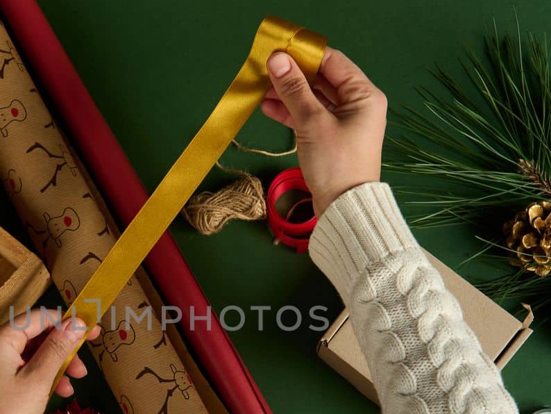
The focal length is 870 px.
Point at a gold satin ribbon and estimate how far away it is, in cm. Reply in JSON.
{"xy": [183, 189], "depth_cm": 66.4}
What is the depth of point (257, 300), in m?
0.752
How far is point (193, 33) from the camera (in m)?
0.798
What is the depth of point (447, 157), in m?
0.781
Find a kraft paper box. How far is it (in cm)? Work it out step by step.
Pixel: (475, 312)
Edge pixels: (319, 355), (530, 312)
Apparent span = √((530 - 319)² + (355 - 312)²) = 215 px
Physical span ≈ 17.1 cm
Distance = focal length · physical span / apparent span = 870 · 17.1 / 215 = 69.2 cm
